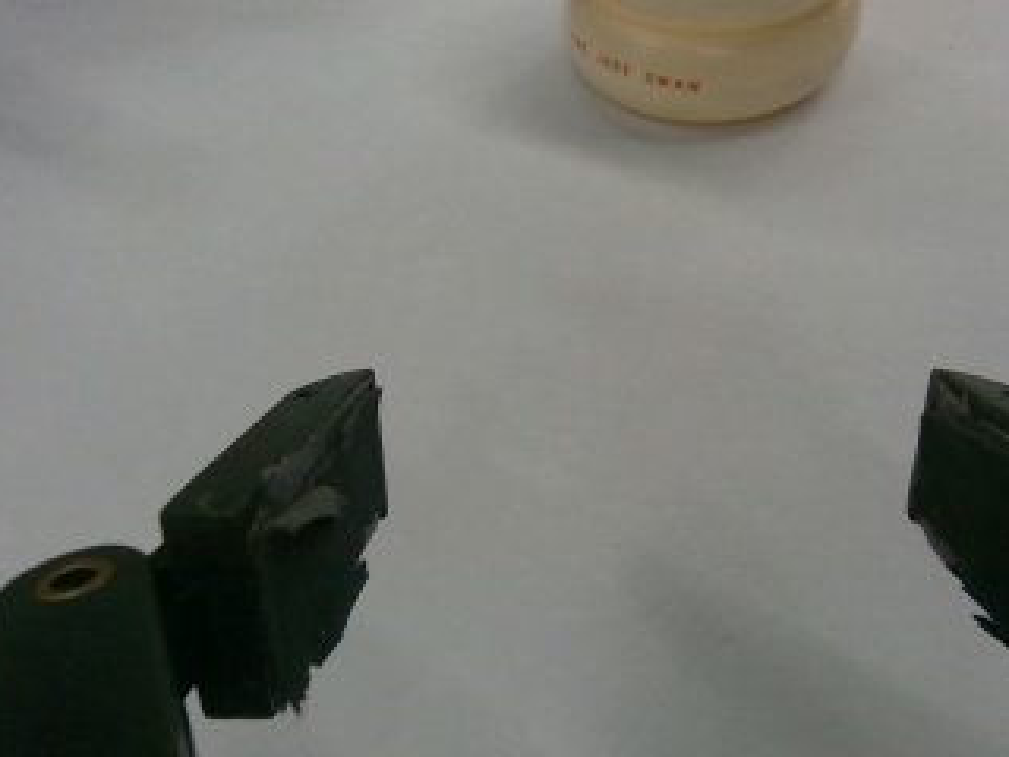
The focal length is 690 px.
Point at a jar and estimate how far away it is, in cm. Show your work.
Pixel: (711, 58)
Edges: (575, 61), (840, 61)
Size in the image = 840 − 575 = 265 px
Actual size ≈ 8.8 cm
Distance = focal length × actual size ÷ size in the image = 690 × 8.8 ÷ 265 = 22.9 cm
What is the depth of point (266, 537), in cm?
6.6
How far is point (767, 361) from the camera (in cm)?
17.8
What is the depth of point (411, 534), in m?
0.158
